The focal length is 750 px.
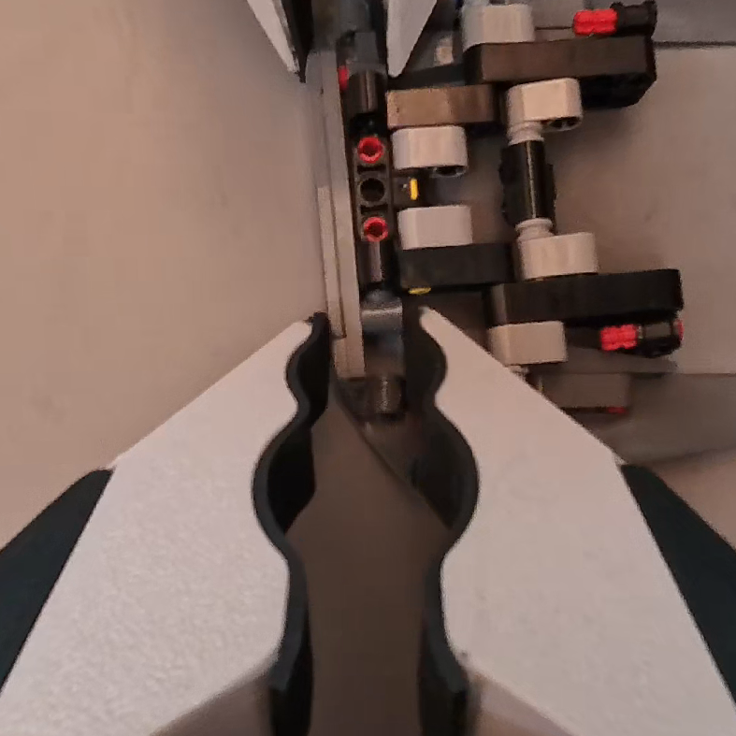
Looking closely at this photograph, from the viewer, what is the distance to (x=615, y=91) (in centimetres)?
15.8

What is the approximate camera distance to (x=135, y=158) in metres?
0.16

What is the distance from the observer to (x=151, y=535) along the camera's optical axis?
0.08 metres

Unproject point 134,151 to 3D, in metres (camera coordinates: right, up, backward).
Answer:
(-0.049, 0.045, -0.160)

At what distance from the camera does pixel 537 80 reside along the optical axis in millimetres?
149

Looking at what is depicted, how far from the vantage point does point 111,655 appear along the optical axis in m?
0.07

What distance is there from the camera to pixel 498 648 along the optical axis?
70mm

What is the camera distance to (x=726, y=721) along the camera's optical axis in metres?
0.06

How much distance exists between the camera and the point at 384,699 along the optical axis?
0.15 meters

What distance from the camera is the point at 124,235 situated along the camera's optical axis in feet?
0.52
